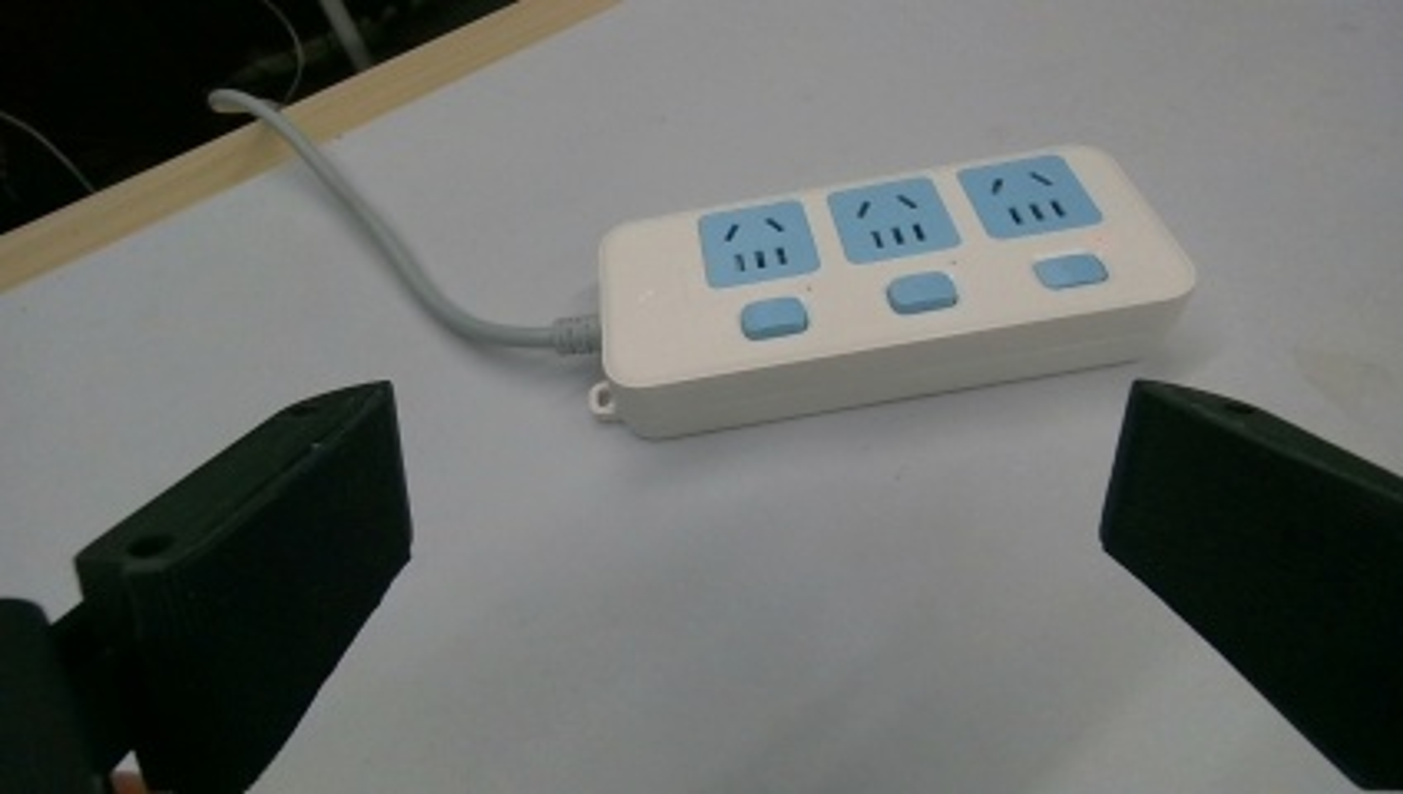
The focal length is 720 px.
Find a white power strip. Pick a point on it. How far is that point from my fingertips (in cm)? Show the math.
Where the fingertips would meet: at (763, 445), depth ~ 11.4 cm
White power strip: at (991, 272), depth ~ 20.5 cm
Ahead = object depth - fingertip depth = 20.5 - 11.4 = 9.1 cm
Right of the fingertips ~ 7.3 cm
Down from the fingertips ~ -4.3 cm
Distance = sqrt(ahead**2 + right**2 + down**2) = sqrt(9.1**2 + 7.3**2 + (-4.3)**2) = 12.4 cm
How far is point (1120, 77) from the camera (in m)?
0.292
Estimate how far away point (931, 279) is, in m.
0.204
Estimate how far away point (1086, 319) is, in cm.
19.5
